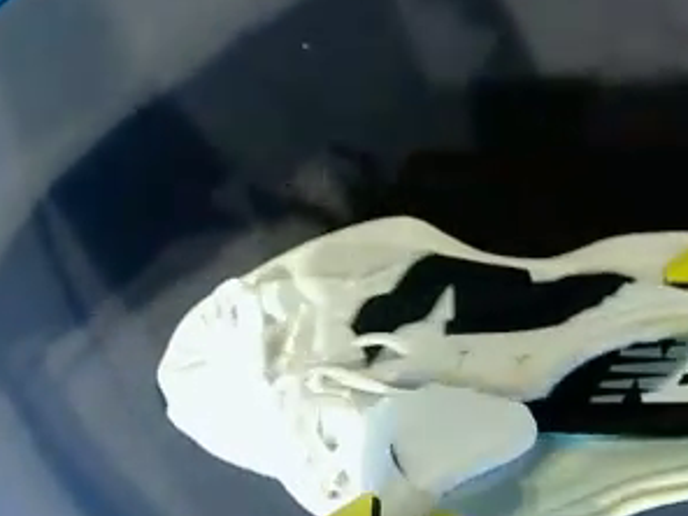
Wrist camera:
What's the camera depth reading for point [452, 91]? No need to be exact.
Around 21 centimetres.
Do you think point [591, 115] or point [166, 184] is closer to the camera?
Point [591, 115].
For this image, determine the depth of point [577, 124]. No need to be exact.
Around 19 centimetres.
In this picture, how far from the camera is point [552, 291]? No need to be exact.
Around 15 centimetres.
